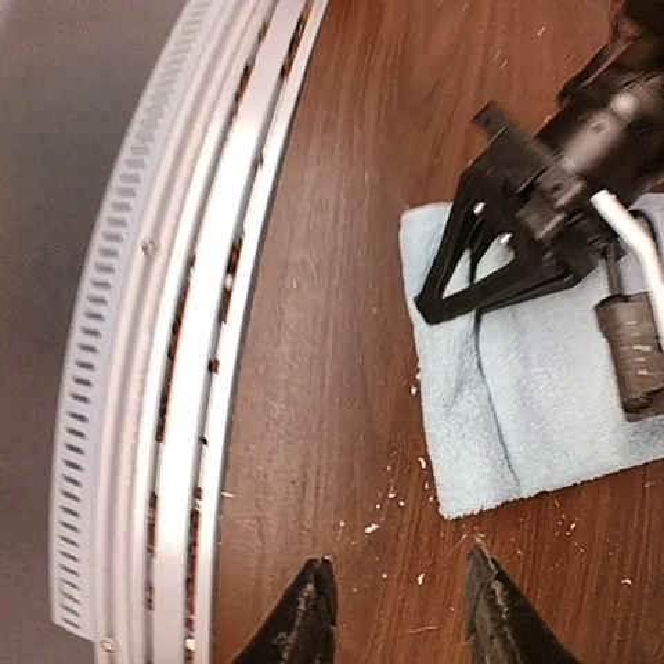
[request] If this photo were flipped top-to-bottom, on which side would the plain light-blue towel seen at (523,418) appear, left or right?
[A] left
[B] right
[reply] B
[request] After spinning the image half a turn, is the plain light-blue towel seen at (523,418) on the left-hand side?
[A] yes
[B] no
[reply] A
